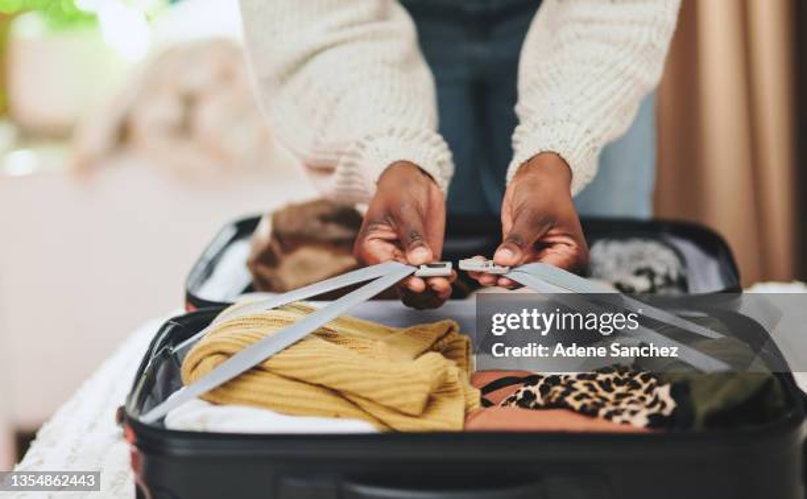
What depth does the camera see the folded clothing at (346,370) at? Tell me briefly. 1.22m or so.
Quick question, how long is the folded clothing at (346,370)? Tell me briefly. About 0.28m.
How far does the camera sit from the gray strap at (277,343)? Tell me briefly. Around 1.24m.
